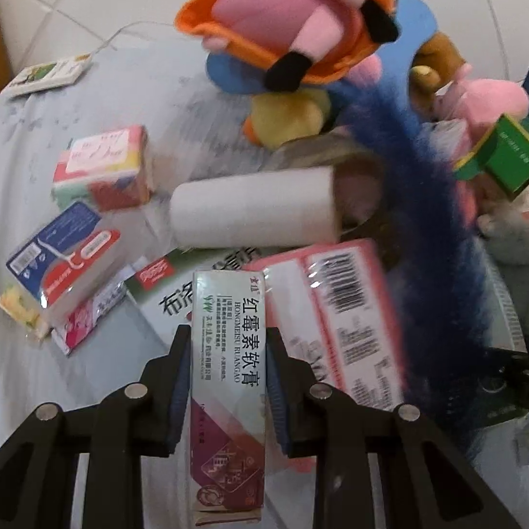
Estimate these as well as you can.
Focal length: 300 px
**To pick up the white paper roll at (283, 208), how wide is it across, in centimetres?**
Just about 4.4 centimetres.

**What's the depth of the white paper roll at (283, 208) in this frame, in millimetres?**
The depth is 162 millimetres.

